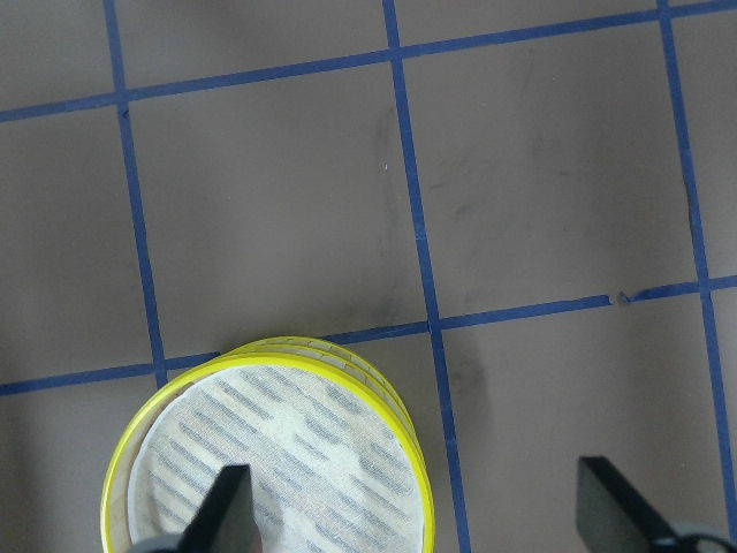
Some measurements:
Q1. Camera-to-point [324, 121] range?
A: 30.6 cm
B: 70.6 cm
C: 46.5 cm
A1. C

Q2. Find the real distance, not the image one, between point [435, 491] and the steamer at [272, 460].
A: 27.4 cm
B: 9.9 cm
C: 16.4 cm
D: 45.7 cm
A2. C

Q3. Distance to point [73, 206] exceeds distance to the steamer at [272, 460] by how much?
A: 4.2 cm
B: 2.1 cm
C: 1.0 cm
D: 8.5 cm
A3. D

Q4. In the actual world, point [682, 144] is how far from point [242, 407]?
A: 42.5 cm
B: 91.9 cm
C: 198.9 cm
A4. A

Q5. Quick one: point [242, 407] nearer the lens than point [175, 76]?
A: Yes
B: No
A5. A

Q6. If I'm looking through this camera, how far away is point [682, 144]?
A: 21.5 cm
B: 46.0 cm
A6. B

